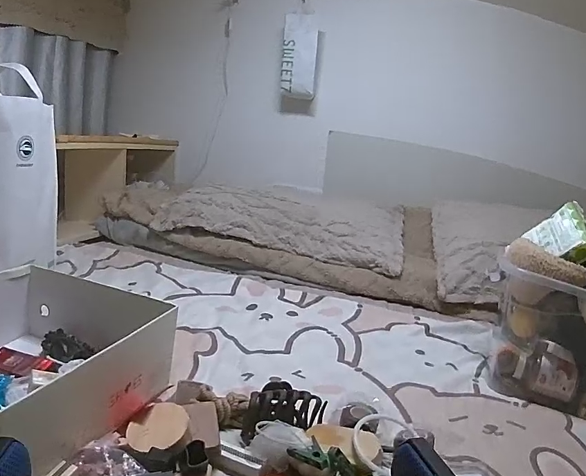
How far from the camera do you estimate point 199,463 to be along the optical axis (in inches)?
13.08

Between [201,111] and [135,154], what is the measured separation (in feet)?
1.001

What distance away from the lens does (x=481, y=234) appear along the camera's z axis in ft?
3.634

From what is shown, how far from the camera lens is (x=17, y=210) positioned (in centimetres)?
60.9

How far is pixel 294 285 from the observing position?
1.026 metres

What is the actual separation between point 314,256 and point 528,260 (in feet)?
1.860

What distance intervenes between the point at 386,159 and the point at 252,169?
18.66 inches

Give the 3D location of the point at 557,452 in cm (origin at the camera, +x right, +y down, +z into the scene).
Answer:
(38.1, 26.2, 45.2)

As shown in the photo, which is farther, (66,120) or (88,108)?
(88,108)

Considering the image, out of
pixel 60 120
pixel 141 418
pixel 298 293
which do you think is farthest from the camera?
pixel 60 120

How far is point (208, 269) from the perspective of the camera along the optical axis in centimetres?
106.8

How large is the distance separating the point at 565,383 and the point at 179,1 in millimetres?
1701

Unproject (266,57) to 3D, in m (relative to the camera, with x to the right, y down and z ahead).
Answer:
(-0.071, -0.657, 1.452)

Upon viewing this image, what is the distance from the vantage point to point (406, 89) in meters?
1.372

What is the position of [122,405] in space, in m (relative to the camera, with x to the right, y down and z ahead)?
(-0.177, 0.173, 0.396)

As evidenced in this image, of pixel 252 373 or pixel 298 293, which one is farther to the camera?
pixel 298 293

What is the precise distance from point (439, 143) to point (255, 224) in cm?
71.9

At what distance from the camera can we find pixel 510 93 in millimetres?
1290

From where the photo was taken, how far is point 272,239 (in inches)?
42.89

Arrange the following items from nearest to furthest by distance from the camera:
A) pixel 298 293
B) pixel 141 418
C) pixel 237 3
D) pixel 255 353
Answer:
pixel 141 418 < pixel 255 353 < pixel 298 293 < pixel 237 3

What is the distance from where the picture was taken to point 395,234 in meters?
1.182

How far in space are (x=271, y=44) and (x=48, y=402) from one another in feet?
4.712

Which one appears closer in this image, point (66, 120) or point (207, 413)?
point (207, 413)
